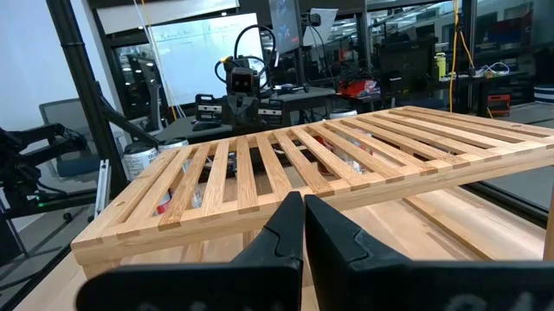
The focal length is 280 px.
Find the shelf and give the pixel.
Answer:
(286, 168)

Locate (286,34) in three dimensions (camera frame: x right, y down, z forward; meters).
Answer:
(0.018, -0.612, 1.429)

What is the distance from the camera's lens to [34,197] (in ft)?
2.484

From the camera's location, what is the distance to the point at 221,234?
167mm

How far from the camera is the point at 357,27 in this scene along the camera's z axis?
3.445 meters

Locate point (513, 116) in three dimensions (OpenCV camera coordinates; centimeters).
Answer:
(288.5, -48.1, 346.8)

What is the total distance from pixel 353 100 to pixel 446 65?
0.903m

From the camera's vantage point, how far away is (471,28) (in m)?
3.205

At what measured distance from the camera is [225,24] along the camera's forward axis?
338.5 centimetres

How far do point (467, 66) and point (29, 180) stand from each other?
354.1 cm

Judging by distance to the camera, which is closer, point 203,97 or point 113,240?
point 113,240

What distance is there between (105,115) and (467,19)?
390.7 cm

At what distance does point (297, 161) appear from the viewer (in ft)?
0.809

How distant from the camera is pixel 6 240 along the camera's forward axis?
221.9cm

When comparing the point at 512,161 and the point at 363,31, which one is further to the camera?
the point at 363,31

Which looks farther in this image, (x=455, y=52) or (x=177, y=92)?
(x=177, y=92)

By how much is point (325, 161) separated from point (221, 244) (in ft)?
0.898

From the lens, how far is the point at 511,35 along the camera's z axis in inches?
149.91
